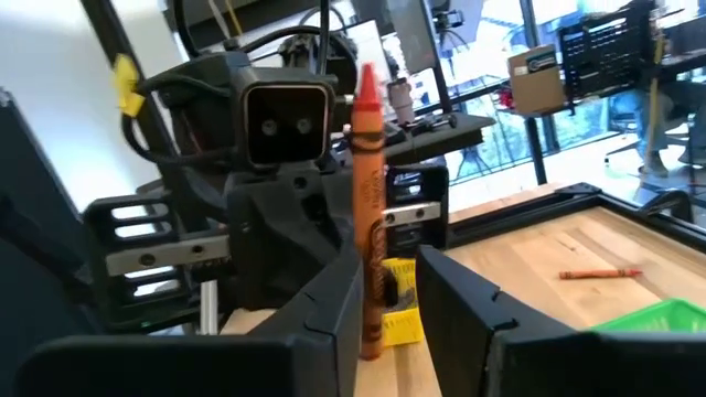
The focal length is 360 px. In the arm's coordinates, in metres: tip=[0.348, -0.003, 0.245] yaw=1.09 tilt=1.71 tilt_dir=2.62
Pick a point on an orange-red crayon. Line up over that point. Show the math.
Orange-red crayon: pixel (366, 117)
Going straight down, the gripper lands at: (394, 259)
Error right in the image ≈ 0.004 m
Error up in the image ≈ -0.001 m
Image right, in the arm's axes = (cos(yaw), sin(yaw)) = (cos(1.09), sin(1.09)) = (0.462, 0.887)
Image up, in the arm's axes = (-sin(yaw), cos(yaw)) = (-0.887, 0.462)
Move = error right × image right + error up × image up = 0.004 × (0.462, 0.887) + (-0.001) × (-0.887, 0.462) = (0.003, 0.003) m
New position = tip + move = (0.348, -0.003) + (0.003, 0.003) = (0.351, 0.000) m
Length of the move = √(0.003² + 0.003²) = 0.004 m
Lined up before moving (within 0.02 m)? 0.004 < 0.02, so yes
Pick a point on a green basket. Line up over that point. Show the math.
Green basket: pixel (673, 315)
Going straight down, the gripper lands at: (394, 259)
Error right in the image ≈ 0.218 m
Error up in the image ≈ 0.181 m (measured parallel to the ground, though from here the point appears below the landing spot)
Image right, in the arm's axes = (cos(yaw), sin(yaw)) = (cos(1.09), sin(1.09)) = (0.462, 0.887)
Image up, in the arm's axes = (-sin(yaw), cos(yaw)) = (-0.887, 0.462)
Move = error right × image right + error up × image up = 0.218 × (0.462, 0.887) + 0.181 × (-0.887, 0.462) = (-0.060, 0.277) m
New position = tip + move = (0.348, -0.003) + (-0.060, 0.277) = (0.288, 0.274) m
Length of the move = √((-0.060)² + 0.277²) = 0.283 m
Lined up before moving (within 0.02 m)? 0.283 ≥ 0.02, so no
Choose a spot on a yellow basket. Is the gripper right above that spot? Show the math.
Yellow basket: pixel (403, 332)
Going straight down, the gripper lands at: (394, 259)
Error right in the image ≈ -0.021 m (measured parallel to the ground, though from here the point appears right of the landing spot)
Error up in the image ≈ 0.302 m (measured parallel to the ground, though from here the point appears below the landing spot)
Image right, in the arm's axes = (cos(yaw), sin(yaw)) = (cos(1.09), sin(1.09)) = (0.462, 0.887)
Image up, in the arm's axes = (-sin(yaw), cos(yaw)) = (-0.887, 0.462)
Move = error right × image right + error up × image up = -0.021 × (0.462, 0.887) + 0.302 × (-0.887, 0.462) = (-0.278, 0.121) m
New position = tip + move = (0.348, -0.003) + (-0.278, 0.121) = (0.070, 0.118) m
Length of the move = √((-0.278)² + 0.121²) = 0.303 m
Lined up (within 0.02 m)? 0.303 ≥ 0.02, so no
